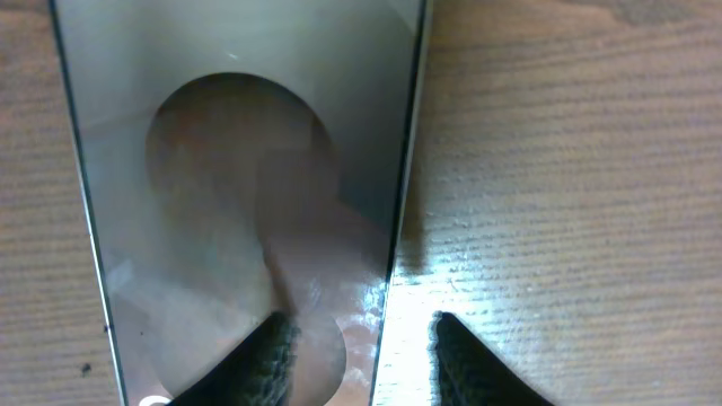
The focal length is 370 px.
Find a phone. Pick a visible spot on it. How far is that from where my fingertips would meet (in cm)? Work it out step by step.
Where the fingertips would meet: at (359, 333), depth ≈ 9.5 cm
Phone: at (244, 97), depth ≈ 8.9 cm
Forward = object depth − fingertip depth = 8.9 − 9.5 = -0.6 cm
Right of the fingertips ≈ -2.8 cm
Down from the fingertips ≈ -5.9 cm
Straight-line distance = √(forward² + right² + down²) = √((-0.6)² + (-2.8)² + (-5.9)²) = 6.6 cm
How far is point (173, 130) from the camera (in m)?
0.091
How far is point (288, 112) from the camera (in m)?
0.091
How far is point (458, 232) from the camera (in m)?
0.106
